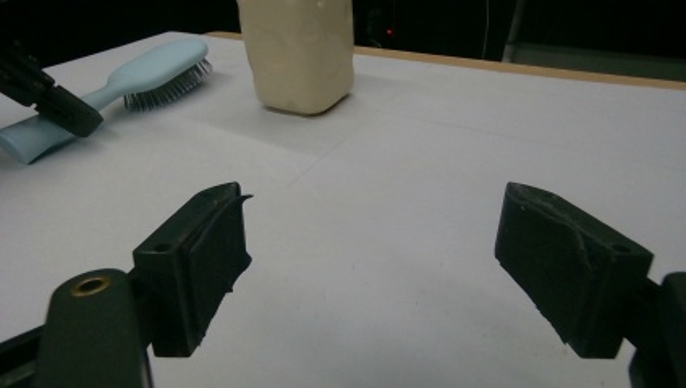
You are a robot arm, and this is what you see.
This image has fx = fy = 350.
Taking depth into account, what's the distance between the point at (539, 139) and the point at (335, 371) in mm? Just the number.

237

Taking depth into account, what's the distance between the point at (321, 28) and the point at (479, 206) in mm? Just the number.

186

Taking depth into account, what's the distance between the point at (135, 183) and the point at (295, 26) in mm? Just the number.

170

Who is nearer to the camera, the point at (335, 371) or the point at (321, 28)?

point at (335, 371)

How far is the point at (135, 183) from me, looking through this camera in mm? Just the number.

258

